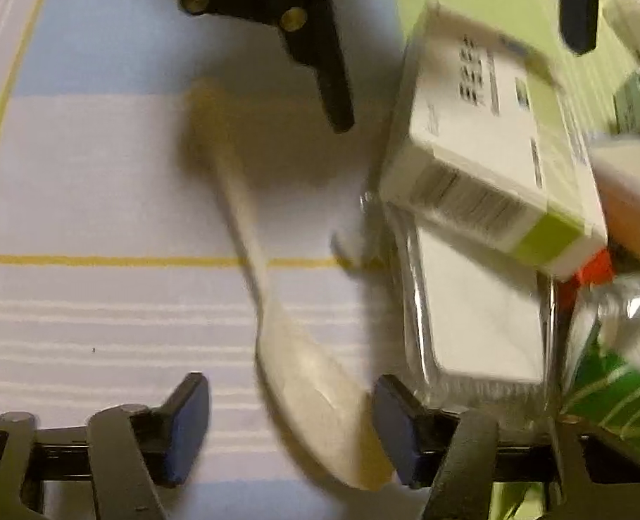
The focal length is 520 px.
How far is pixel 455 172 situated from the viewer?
5.75 inches

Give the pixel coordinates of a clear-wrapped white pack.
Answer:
(479, 330)

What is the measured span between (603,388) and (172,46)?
21.4 cm

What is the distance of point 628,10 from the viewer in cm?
26.9

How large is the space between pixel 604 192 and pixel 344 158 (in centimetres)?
10.6

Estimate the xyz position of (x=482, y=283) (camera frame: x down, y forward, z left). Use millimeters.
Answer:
(7, 162, -51)

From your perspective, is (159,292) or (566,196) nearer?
(566,196)

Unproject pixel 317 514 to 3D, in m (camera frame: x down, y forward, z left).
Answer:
(0.084, 0.162, 0.000)

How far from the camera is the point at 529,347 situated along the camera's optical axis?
159 mm

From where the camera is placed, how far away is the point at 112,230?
181 millimetres

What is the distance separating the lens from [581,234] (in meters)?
0.15

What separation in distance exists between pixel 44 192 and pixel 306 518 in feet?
0.49

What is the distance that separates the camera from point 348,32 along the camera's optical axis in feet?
0.76

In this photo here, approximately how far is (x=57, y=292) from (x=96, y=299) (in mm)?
15

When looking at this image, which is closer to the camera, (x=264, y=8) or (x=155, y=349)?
(x=264, y=8)

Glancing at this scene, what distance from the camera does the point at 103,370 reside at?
16.4cm

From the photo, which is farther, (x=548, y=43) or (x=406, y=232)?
(x=548, y=43)

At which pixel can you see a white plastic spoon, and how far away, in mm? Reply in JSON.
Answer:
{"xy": [293, 351], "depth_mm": 176}

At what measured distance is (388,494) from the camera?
0.551 ft
